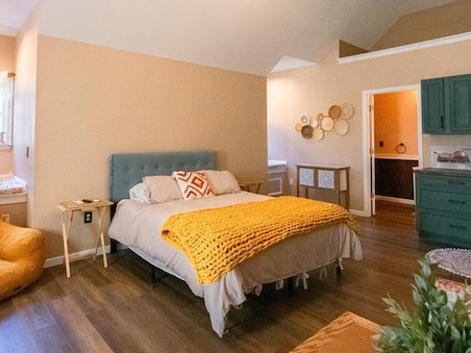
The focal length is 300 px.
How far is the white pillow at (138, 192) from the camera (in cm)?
339.1
